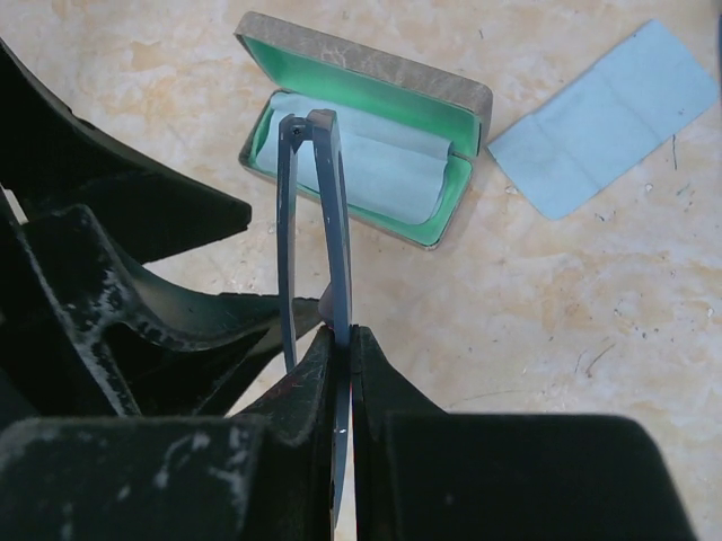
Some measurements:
Tell me the distance from the viewpoint to the grey sunglasses. In centimeters, please. A rough figure will do. Answer "skip" if you can't see it.
Roughly 10 centimetres from the viewpoint.
Compute the depth of the surface at (329, 349) in camera coordinates. In centimeters, please. A rough figure will do.
Looks like 12 centimetres.
